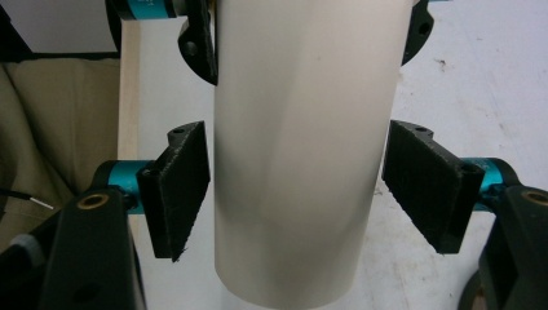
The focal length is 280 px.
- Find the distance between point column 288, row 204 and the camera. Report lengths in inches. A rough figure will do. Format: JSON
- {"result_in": 3}
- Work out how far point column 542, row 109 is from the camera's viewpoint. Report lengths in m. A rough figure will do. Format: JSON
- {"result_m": 0.26}
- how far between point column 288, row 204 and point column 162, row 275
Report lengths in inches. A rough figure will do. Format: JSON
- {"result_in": 5}
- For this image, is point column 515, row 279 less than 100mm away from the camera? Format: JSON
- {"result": true}
